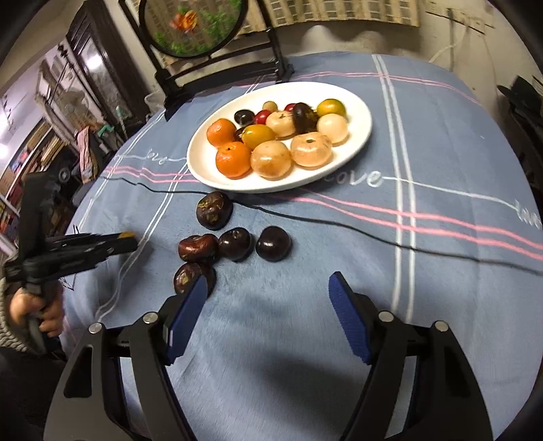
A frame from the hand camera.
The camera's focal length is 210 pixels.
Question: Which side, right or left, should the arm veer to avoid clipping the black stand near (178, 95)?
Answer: Right

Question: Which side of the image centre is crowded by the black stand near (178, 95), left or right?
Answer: Left

